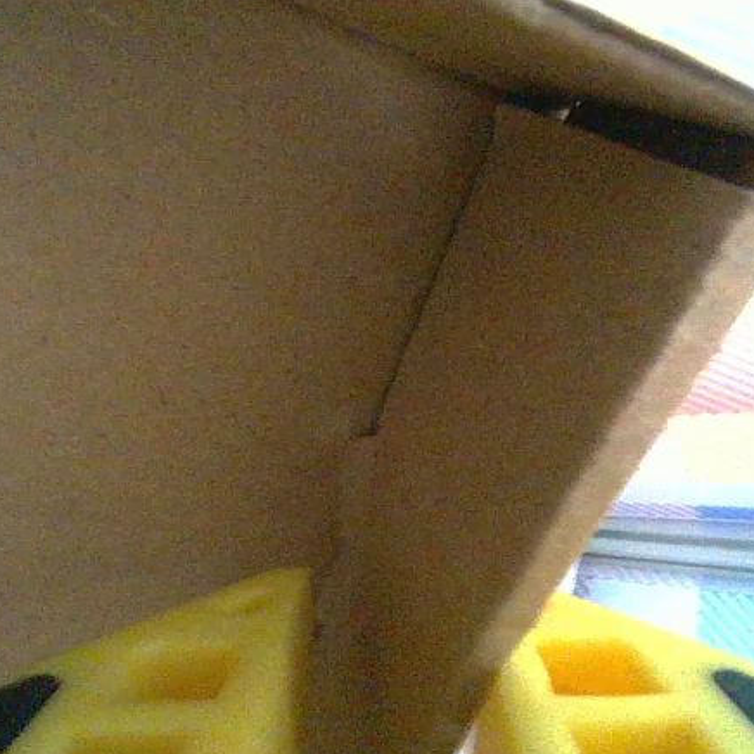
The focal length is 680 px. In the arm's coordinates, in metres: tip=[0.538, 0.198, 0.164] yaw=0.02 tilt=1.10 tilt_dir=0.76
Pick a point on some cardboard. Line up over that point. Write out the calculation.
Cardboard: at (147, 192)
Where the gripper would land: (379, 602)
Error right in the picture ≈ -0.029 m
Error up in the picture ≈ 0.055 m
Picture right, in the arm's axes = (cos(yaw), sin(yaw)) = (cos(0.02), sin(0.02)) = (1.000, 0.020)
Picture up, in the arm's axes = (-sin(yaw), cos(yaw)) = (-0.020, 1.000)
Move = error right × picture right + error up × picture up = -0.029 × (1.000, 0.020) + 0.055 × (-0.020, 1.000) = (-0.030, 0.054) m
New position = tip + move = (0.538, 0.198) + (-0.030, 0.054) = (0.508, 0.252) m
Length of the move = √((-0.030)² + 0.054²) = 0.062 m
Lined up before the move (within 0.02 m)? 0.062 ≥ 0.02, so no
